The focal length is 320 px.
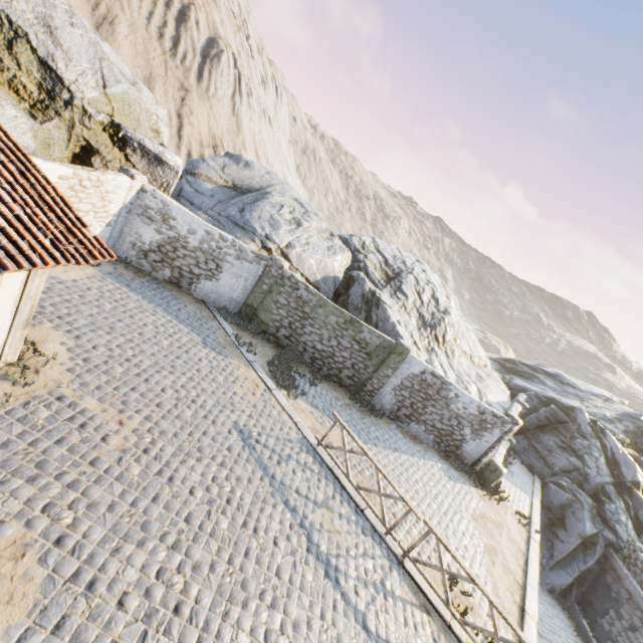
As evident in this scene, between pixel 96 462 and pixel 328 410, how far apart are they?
24.9ft

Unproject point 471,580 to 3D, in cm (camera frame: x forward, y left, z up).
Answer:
(719, -336, -578)

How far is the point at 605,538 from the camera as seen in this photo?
16953 millimetres

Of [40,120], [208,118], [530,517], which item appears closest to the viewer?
[40,120]

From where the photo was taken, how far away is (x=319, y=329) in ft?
45.0

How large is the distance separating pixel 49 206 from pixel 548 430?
26.7m

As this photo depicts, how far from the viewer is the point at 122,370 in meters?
8.00

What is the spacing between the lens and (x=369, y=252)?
22.1m

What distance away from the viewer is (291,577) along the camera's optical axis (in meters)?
6.18

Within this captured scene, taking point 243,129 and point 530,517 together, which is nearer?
point 530,517

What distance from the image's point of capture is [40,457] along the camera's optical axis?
543 cm

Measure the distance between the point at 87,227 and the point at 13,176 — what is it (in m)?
1.15

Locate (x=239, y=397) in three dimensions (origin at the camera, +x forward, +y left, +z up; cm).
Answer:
(973, 248, -230)

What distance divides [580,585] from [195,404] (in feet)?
71.0

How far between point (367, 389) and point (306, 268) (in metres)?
6.30

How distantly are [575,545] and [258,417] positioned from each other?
18850 mm

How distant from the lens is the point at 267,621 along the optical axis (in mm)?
5352

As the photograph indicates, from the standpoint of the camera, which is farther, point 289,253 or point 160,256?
point 289,253

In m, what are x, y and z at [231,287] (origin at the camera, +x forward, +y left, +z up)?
(13.53, 3.78, 1.42)

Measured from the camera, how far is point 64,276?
31.9 feet

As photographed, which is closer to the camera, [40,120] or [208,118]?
[40,120]

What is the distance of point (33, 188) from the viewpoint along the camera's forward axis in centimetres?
530

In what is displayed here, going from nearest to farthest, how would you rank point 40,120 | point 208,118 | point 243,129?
point 40,120, point 208,118, point 243,129
